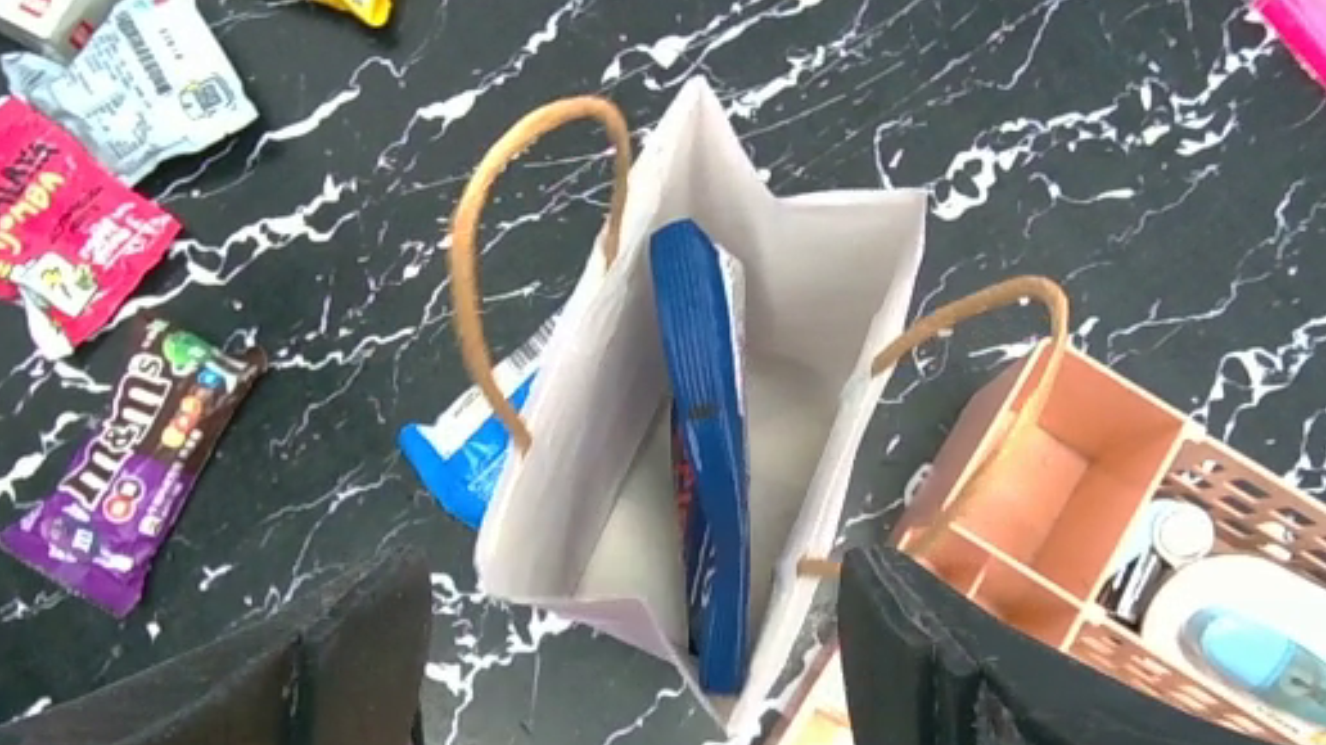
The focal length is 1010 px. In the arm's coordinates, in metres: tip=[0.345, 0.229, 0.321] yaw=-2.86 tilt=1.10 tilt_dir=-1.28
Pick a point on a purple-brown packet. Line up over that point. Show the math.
Purple-brown packet: at (104, 522)
Where the gripper would land: (664, 637)
Offset right in the image ≈ -0.238 m
Offset up in the image ≈ 0.047 m
Image right, in the arm's axes = (cos(yaw), sin(yaw)) = (cos(-2.86), sin(-2.86)) = (-0.961, -0.278)
Image up, in the arm's axes = (-sin(yaw), cos(yaw)) = (0.278, -0.961)
Move = offset right × image right + offset up × image up = -0.238 × (-0.961, -0.278) + 0.047 × (0.278, -0.961) = (0.242, 0.021) m
Target = tip + move = (0.345, 0.229) + (0.242, 0.021) = (0.587, 0.250) m
Length of the move = √(0.242² + 0.021²) = 0.243 m
Lined up to begin with (within 0.02 m)? 0.243 ≥ 0.02, so no
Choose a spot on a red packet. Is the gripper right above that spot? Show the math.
Red packet: at (24, 219)
Where the gripper would land: (664, 637)
Offset right in the image ≈ -0.292 m
Offset up in the image ≈ 0.185 m
Image right, in the arm's axes = (cos(yaw), sin(yaw)) = (cos(-2.86), sin(-2.86)) = (-0.961, -0.278)
Image up, in the arm's axes = (-sin(yaw), cos(yaw)) = (0.278, -0.961)
Move = offset right × image right + offset up × image up = -0.292 × (-0.961, -0.278) + 0.185 × (0.278, -0.961) = (0.332, -0.097) m
Target = tip + move = (0.345, 0.229) + (0.332, -0.097) = (0.677, 0.132) m
Length of the move = √(0.332² + (-0.097)²) = 0.346 m
Lined up (within 0.02 m)? 0.346 ≥ 0.02, so no
